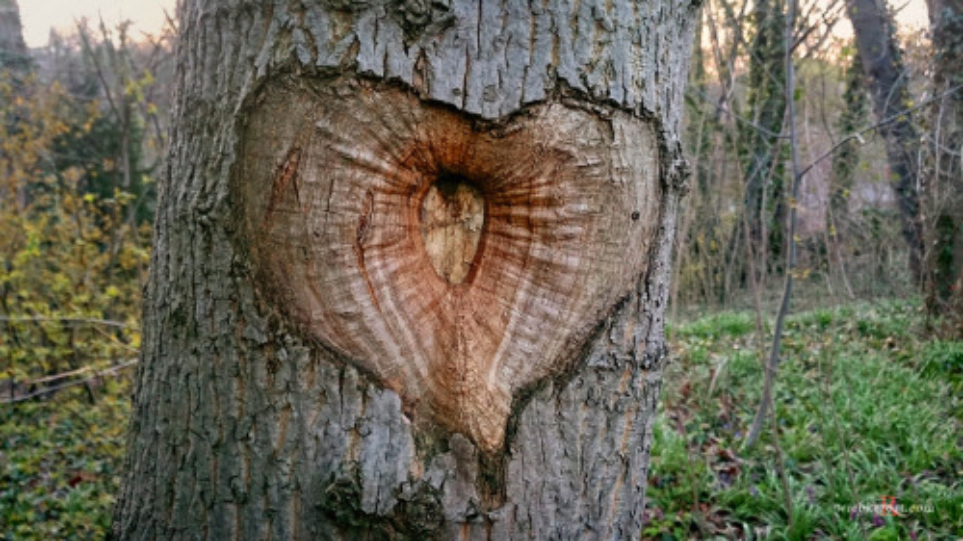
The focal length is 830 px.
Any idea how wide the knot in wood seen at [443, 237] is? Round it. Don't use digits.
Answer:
Thirty centimetres
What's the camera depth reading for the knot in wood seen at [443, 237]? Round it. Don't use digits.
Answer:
Sixty-five centimetres
